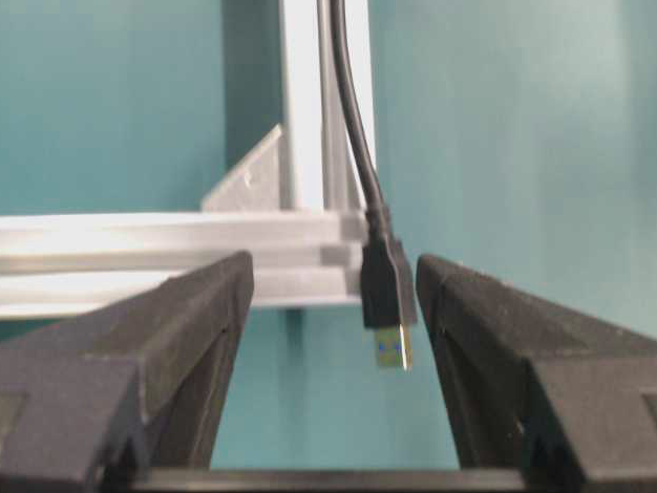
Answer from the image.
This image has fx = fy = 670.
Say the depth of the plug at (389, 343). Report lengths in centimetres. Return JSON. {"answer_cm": 20}
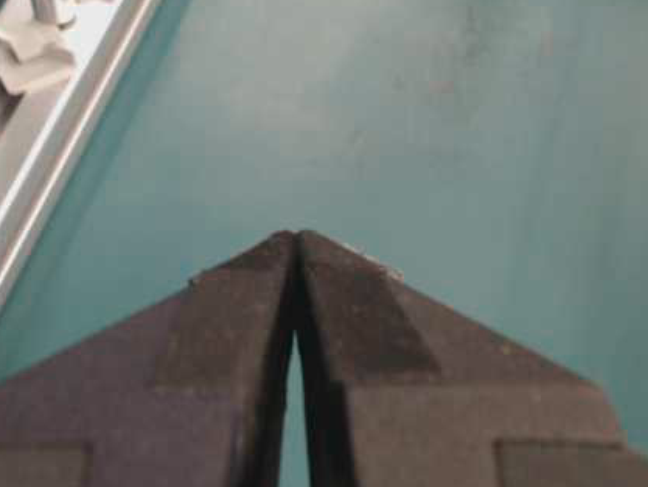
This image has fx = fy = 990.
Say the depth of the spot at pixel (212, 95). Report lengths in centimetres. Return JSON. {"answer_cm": 29}
